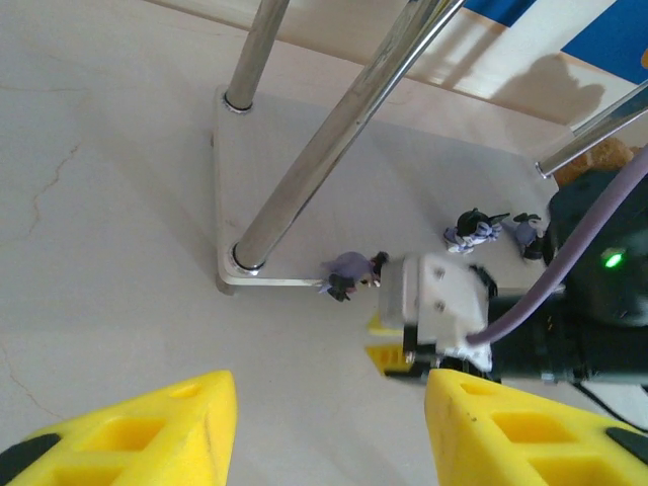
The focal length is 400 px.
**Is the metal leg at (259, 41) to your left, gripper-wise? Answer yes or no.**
Yes.

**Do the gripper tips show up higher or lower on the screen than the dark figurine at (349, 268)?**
Lower.

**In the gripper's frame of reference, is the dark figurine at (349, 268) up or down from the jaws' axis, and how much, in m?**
Down 0.085 m.

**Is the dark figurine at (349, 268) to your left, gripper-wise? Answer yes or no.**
No.

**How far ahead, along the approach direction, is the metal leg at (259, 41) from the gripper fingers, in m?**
0.280 m.

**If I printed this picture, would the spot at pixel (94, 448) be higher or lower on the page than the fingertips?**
Lower.

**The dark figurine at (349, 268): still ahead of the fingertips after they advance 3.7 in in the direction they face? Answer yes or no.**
Yes.

